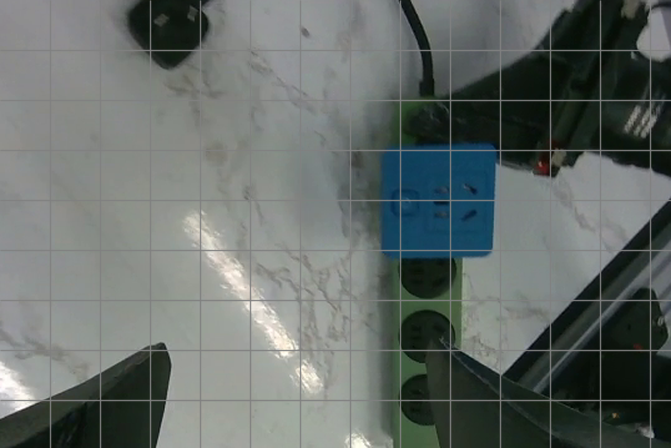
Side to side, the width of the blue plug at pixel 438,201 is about 2.2 inches.
